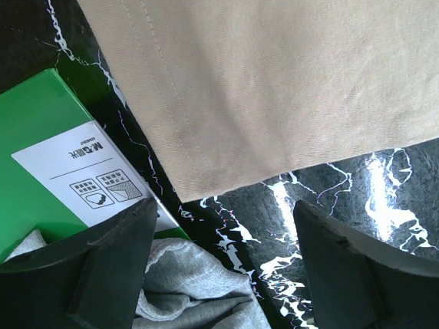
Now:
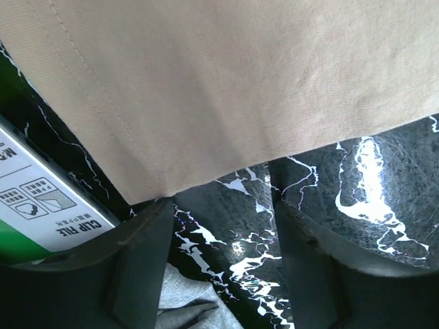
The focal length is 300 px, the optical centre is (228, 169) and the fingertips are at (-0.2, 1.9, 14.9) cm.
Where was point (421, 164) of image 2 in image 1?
out of view
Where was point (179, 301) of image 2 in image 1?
[221, 291]
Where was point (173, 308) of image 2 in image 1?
[213, 298]
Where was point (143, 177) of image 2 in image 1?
[198, 176]
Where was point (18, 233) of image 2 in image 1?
[79, 221]
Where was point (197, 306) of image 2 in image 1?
[232, 298]
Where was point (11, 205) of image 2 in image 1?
[83, 194]
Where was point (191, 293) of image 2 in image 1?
[232, 283]
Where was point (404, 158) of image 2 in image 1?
[430, 169]
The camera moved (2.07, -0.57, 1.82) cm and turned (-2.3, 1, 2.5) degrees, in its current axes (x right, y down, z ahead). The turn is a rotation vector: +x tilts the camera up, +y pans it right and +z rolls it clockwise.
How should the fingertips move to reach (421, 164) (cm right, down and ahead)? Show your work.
Same point in image 1: out of view, so can't triangulate
Depth by eye ≈ 13.4 cm
Right of the camera = (x - centre x) × depth / focal length = (421 - 228) × 13.4 / 300 = 8.6 cm
Down from the camera = (y - centre y) × depth / focal length = (164 - 169) × 13.4 / 300 = -0.2 cm
Offset = (right, down, depth) - fingertips = (8.6, -0.2, 13.4) - (-0.2, 1.9, 14.9) = (8.8, -2.1, -1.5) cm
Would closing now pinch that exact spot? no
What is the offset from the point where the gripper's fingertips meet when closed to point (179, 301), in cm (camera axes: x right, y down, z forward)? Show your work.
Same point in image 1: (221, 291)
Lens distortion: small
Without the rotation = (221, 291) rotated by (2.3, -1, -2.5) degrees = (221, 278)
Parallax in x = 221 - 179 = 42 px
Pixels from centre = 221 - 228 = -7 px
Depth = (focal length × move right - pixels from centre × move ahead) / parallax = (300 × 2.07 - (-7) × 1.82) / 42 = (621 - (-12.74)) / 42 = 633.74 / 42 = 15.1 cm
Right of the camera = (x - centre x) × depth / focal length = (179 - 228) × 15.1 / 300 = -2.5 cm
Down from the camera = (y - centre y) × depth / focal length = (301 - 169) × 15.1 / 300 = 6.6 cm
Offset = (right, down, depth) - fingertips = (-2.5, 6.6, 15.1) - (-0.2, 1.9, 14.9) = (-2.3, 4.7, 0.2) cm
Would closing now pinch that exact spot? no
